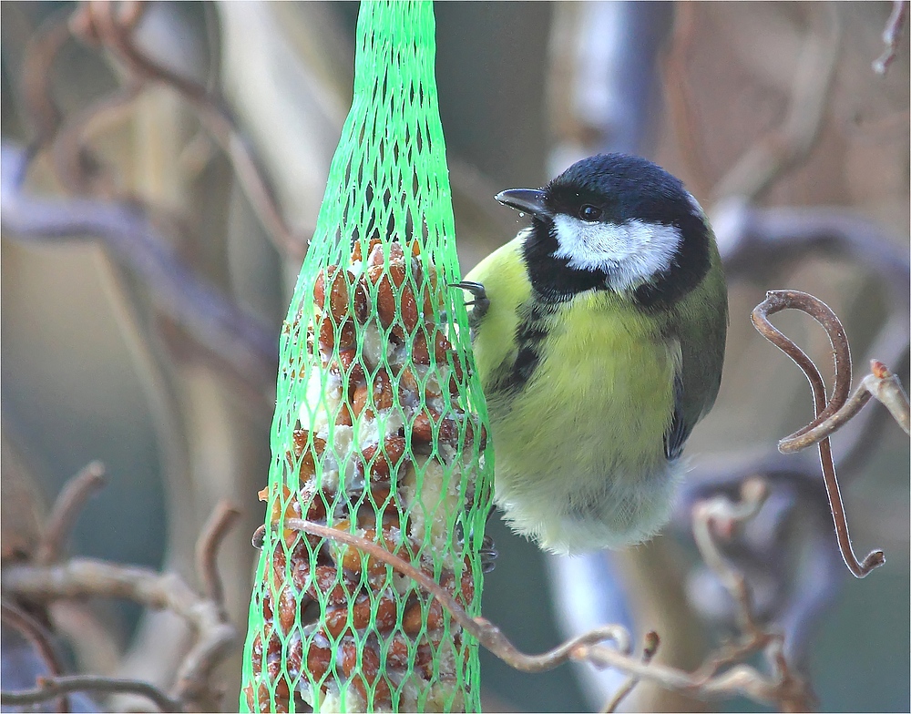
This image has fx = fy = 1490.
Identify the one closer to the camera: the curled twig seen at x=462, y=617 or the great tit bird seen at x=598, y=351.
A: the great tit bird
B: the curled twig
B
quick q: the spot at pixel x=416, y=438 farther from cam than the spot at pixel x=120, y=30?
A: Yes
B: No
B
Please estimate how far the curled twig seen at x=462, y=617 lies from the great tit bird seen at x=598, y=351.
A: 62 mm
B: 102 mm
B
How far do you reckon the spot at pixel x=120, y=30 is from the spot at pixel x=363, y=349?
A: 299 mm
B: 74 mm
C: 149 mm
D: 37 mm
C
